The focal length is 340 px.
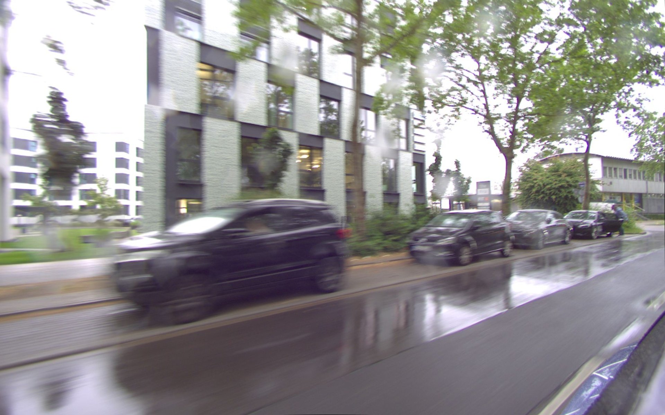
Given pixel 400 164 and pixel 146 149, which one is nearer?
pixel 146 149

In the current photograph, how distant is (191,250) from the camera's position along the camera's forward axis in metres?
4.62

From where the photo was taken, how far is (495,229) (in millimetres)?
9906

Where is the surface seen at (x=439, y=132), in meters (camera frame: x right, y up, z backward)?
(5.40, 3.30, -16.62)

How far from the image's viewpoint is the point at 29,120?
1122cm

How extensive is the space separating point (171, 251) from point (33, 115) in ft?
35.3

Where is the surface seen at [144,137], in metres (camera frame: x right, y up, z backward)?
(-8.70, 3.02, -16.27)

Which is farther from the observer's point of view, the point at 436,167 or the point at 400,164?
the point at 400,164

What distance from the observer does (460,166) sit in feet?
92.9

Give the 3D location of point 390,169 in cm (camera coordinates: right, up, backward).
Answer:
(509, 267, -2822)

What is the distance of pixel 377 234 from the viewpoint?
11682 millimetres

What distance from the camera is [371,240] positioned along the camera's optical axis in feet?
37.6

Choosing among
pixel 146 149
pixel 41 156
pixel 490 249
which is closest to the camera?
pixel 490 249

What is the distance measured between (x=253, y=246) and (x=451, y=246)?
5701 mm

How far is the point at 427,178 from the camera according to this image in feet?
102

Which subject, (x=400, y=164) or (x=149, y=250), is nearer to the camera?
(x=149, y=250)

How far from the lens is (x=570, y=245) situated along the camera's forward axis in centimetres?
1392

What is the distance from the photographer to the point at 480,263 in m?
9.23

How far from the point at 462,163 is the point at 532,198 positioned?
73.2 ft

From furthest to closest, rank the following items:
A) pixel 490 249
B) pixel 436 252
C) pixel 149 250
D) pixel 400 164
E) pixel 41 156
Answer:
pixel 400 164, pixel 41 156, pixel 490 249, pixel 436 252, pixel 149 250

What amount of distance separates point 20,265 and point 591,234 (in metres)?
22.5

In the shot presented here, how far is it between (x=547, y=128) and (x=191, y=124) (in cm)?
2024

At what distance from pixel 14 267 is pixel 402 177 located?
81.0ft
